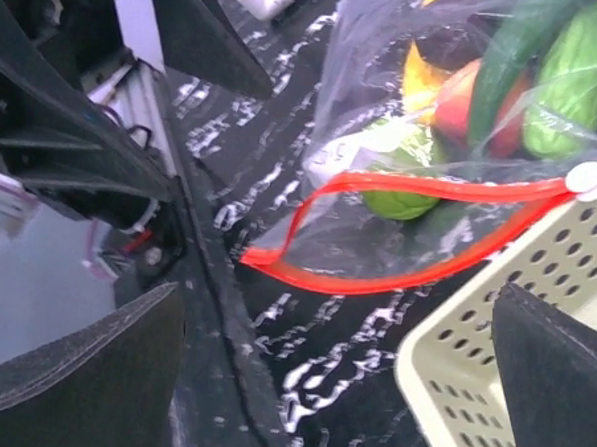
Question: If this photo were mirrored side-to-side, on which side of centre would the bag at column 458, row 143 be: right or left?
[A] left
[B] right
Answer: A

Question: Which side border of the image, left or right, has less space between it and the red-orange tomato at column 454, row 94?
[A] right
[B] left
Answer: A

